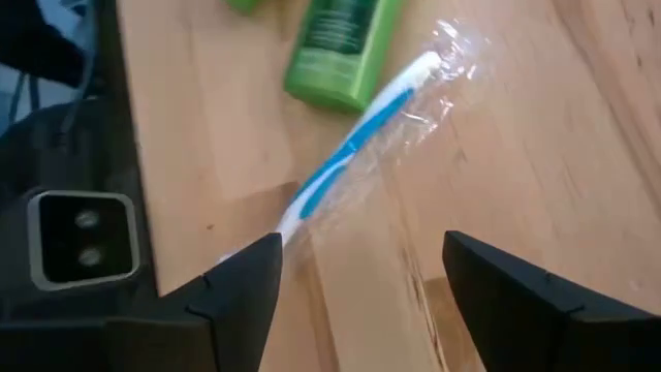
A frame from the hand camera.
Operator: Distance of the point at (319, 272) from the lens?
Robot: Seen from the camera, the point at (319, 272) lies at a depth of 145 mm.
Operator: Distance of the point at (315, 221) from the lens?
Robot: Seen from the camera, the point at (315, 221) lies at a depth of 148 mm.
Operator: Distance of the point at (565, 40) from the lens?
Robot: Seen from the camera, the point at (565, 40) lies at a depth of 122 mm.
